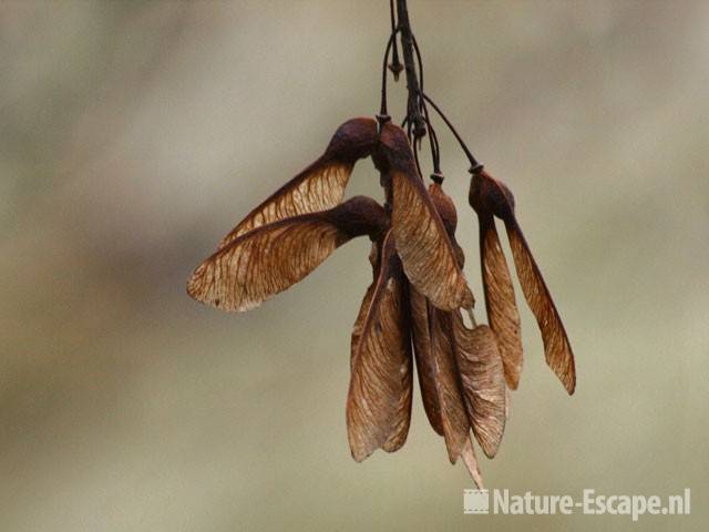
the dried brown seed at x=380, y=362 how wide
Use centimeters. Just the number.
0.9
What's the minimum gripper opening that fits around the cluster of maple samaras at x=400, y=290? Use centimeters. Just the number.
5.6
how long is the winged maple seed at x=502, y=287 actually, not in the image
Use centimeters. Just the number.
3.9
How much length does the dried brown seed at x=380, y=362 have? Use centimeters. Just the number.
3.5
